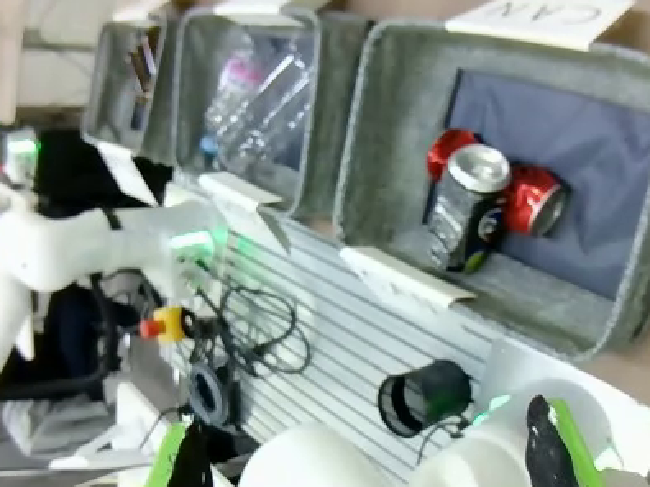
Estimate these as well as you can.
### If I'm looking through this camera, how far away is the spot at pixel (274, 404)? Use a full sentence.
The camera is separated from the spot at pixel (274, 404) by 1.073 meters.

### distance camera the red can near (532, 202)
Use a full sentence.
The distance between the camera and the red can near (532, 202) comes out to 0.476 meters.

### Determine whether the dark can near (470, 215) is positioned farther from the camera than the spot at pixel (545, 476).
yes

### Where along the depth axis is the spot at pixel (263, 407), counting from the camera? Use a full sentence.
From the lens, the spot at pixel (263, 407) is about 1.101 meters away.

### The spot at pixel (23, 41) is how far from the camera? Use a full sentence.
From where the picture was taken, the spot at pixel (23, 41) is about 1.742 meters away.

